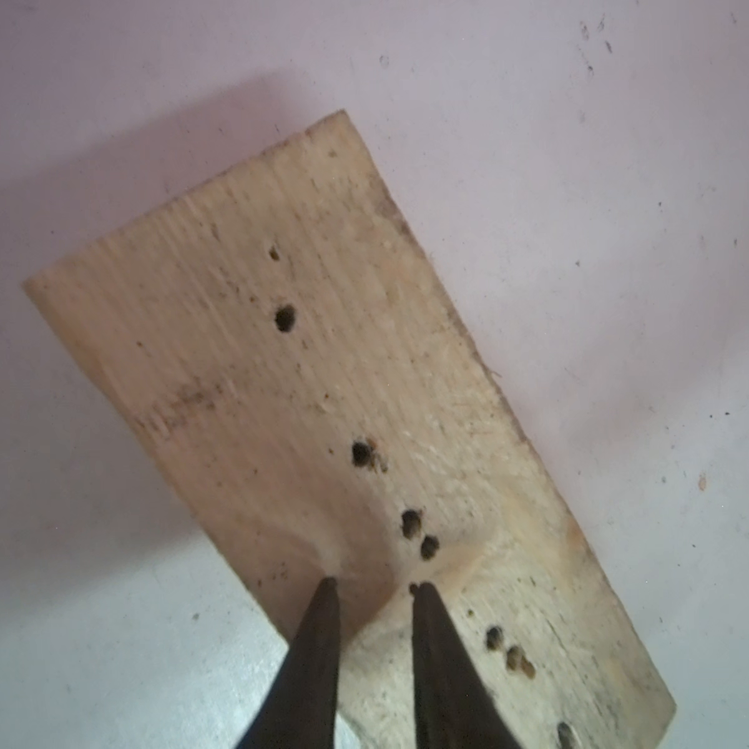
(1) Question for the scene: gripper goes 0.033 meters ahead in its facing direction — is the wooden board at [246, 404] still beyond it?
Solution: no
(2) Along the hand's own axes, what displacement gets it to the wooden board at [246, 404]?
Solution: It's 0.028 meters left, 0.038 meters up and 0.020 meters forward.
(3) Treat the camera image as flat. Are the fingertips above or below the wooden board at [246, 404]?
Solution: In the camera image, the fingertips are below the wooden board at [246, 404].
